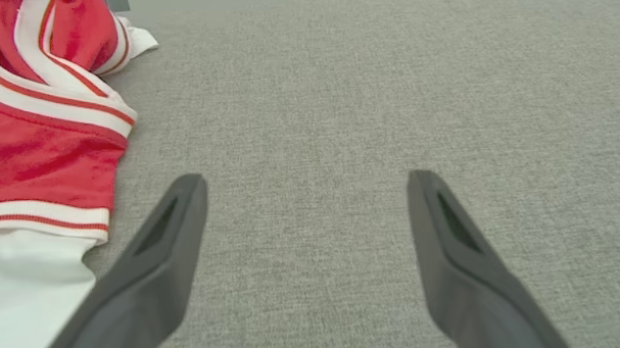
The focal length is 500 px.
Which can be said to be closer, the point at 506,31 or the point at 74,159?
the point at 74,159

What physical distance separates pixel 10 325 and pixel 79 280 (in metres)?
0.029

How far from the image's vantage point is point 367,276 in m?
0.205

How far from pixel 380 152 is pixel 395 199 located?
3.3 cm

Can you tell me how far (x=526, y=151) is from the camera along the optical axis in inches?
10.08

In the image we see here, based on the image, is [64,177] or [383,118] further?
[383,118]

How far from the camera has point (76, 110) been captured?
24.8cm

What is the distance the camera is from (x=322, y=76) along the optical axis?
1.032 feet

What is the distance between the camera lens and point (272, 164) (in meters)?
0.252

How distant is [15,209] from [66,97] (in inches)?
2.71

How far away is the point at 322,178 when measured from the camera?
245mm

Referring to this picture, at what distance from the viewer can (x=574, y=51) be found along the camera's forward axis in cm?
33.3

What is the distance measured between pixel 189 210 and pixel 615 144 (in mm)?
241

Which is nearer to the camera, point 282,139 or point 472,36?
point 282,139

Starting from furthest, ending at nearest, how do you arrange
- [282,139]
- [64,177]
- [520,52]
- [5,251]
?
[520,52], [282,139], [64,177], [5,251]

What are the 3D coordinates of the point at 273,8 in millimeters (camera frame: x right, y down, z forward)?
(-31, -139, 416)

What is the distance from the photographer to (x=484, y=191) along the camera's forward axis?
23.6 centimetres

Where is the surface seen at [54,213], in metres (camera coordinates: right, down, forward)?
(-0.110, 0.017, 0.211)

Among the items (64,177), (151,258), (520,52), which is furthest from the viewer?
(520,52)

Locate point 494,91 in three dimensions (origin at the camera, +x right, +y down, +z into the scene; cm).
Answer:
(10.7, -4.8, 29.6)

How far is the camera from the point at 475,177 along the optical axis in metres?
0.243

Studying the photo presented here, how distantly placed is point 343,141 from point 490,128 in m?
0.079

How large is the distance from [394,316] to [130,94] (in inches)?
8.21
